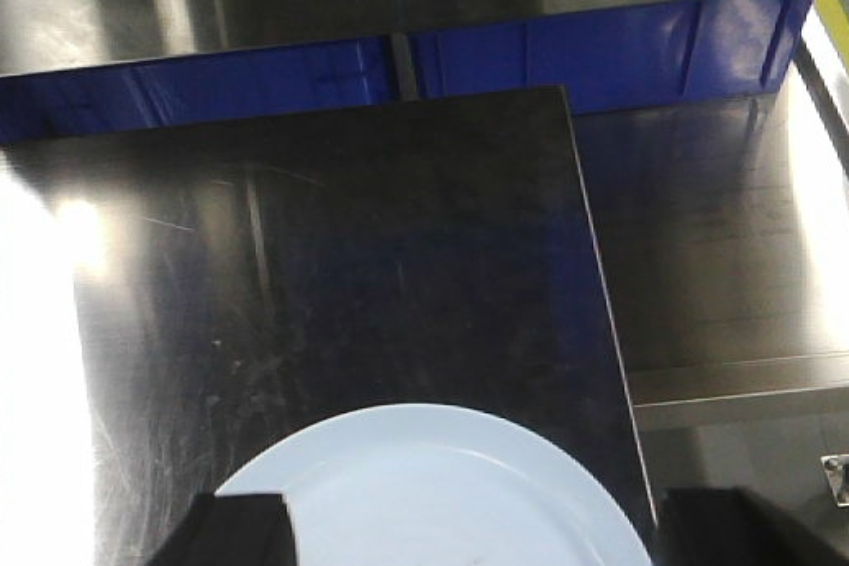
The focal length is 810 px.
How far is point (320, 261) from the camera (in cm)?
40.3
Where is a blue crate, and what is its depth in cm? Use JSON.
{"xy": [699, 50], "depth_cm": 93.5}
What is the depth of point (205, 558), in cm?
9.6
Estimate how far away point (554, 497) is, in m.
0.313
